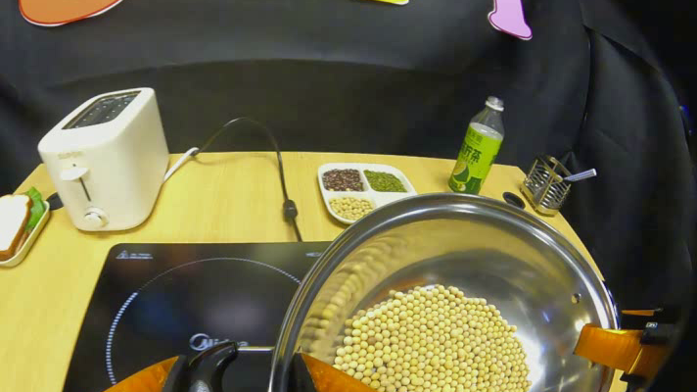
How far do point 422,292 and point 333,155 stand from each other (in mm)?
401

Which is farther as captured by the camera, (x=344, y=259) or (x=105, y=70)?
(x=105, y=70)

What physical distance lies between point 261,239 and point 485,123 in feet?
1.262

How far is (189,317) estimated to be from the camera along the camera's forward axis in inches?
8.46

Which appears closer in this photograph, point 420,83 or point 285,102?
point 285,102

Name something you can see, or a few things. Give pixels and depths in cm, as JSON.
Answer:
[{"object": "cooktop", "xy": [172, 301], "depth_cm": 22.4}, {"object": "pot", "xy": [456, 340], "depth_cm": 20.8}]

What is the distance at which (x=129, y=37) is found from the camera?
0.389 meters

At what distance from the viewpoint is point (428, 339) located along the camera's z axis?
0.669 ft

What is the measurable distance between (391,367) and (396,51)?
0.609 metres

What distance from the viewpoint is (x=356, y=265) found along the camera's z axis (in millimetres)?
191

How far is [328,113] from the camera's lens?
0.618 metres

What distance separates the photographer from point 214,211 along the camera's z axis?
1.317ft

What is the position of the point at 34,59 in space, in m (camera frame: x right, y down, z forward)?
(-0.543, -0.338, 0.311)

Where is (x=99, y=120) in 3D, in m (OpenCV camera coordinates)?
(-0.289, -0.119, 0.282)

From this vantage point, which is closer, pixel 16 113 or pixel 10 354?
pixel 10 354

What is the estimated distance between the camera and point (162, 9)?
384 millimetres

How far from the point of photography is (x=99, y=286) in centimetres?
21.1

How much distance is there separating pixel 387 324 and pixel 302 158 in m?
0.412
